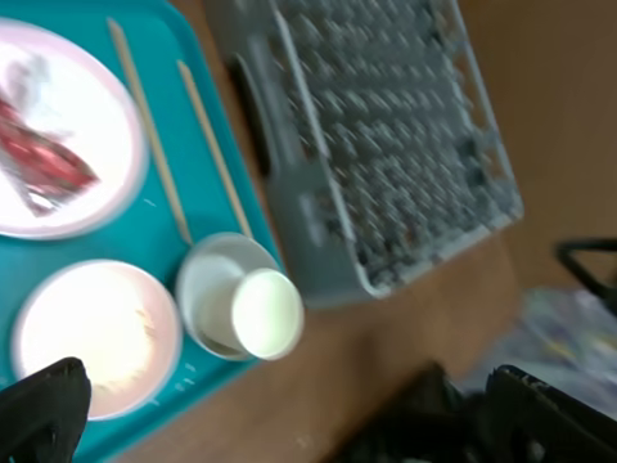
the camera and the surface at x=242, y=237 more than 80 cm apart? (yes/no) no
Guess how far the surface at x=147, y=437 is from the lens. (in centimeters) About 36.9 cm.
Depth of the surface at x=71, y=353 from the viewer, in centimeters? Close to 32.7 cm.
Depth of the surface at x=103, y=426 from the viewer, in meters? The camera is 0.345 m from the surface at x=103, y=426.
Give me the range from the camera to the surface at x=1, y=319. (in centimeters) It's about 31.1 cm away.
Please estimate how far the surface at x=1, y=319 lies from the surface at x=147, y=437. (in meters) roughly 0.161 m
